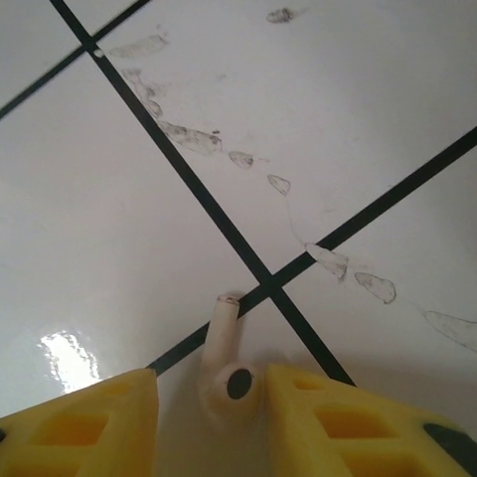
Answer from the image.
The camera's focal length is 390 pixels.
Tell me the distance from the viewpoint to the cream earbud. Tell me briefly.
It's 97 millimetres away.
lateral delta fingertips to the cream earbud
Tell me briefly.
5 millimetres to the right to line up with the cream earbud.
